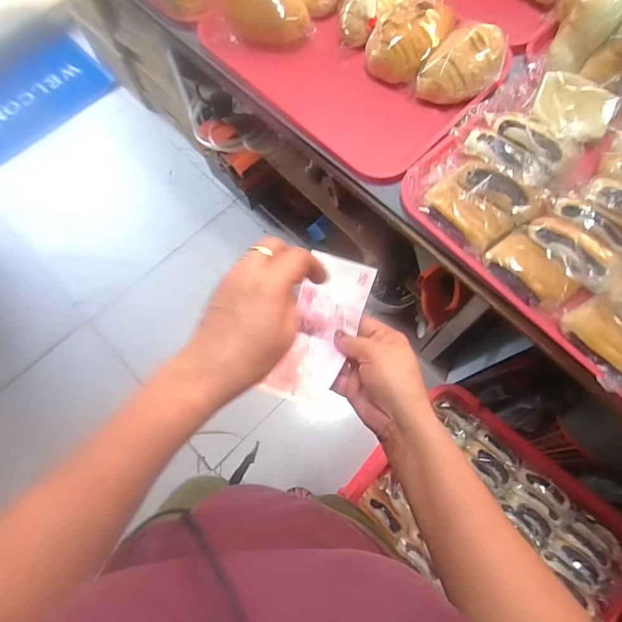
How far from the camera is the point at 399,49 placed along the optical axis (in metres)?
0.587

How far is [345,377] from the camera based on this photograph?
1.319 feet

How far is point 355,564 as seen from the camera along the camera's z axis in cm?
23.5

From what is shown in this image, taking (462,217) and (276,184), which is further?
(276,184)

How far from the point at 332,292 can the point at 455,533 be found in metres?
0.221

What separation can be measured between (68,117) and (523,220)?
152.4cm

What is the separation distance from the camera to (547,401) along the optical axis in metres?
0.918

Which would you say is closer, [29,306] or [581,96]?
[581,96]

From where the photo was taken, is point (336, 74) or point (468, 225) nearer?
point (468, 225)

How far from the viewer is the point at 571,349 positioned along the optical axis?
0.495m

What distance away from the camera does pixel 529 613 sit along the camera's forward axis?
0.276m

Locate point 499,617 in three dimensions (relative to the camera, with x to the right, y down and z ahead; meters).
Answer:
(0.123, 0.200, 0.282)

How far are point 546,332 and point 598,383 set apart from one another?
74 millimetres

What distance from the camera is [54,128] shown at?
4.744 ft

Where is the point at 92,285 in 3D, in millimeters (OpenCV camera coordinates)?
(-653, -77, 1293)

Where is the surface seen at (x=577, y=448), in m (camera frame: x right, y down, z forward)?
(0.560, 0.290, 0.908)

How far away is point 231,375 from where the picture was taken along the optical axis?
27.4 cm

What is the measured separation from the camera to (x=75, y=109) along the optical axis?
1462 millimetres

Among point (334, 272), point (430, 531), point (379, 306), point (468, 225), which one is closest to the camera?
point (430, 531)

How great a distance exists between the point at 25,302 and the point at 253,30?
1055 millimetres

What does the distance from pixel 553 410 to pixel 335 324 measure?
0.727 meters

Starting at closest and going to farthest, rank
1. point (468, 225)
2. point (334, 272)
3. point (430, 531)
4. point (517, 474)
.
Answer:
point (430, 531) → point (334, 272) → point (468, 225) → point (517, 474)

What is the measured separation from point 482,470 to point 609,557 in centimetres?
24.8
